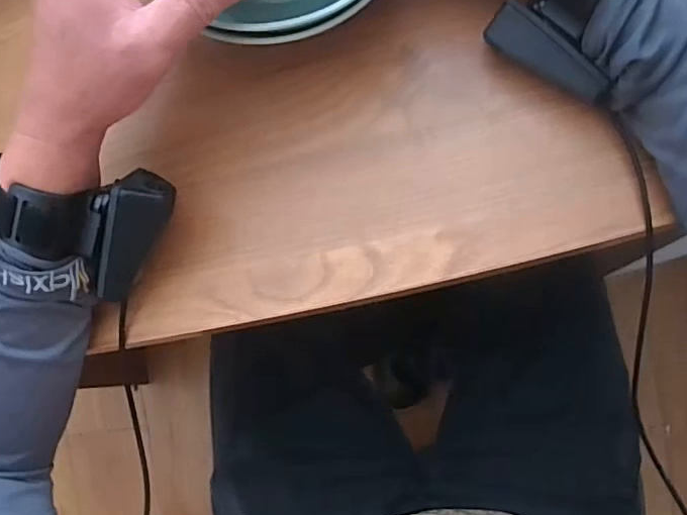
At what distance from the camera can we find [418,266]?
1.069 feet

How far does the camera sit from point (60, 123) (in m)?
0.256

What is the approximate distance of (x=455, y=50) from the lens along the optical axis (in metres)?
0.341

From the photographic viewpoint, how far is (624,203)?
0.316 m

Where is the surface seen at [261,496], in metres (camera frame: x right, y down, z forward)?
(-0.068, 0.221, 0.541)

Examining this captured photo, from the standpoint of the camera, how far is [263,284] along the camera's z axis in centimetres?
33.6

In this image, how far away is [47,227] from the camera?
27.7 cm

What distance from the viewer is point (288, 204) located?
1.124 feet

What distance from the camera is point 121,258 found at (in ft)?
1.014

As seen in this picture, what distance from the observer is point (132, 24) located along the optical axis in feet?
0.805
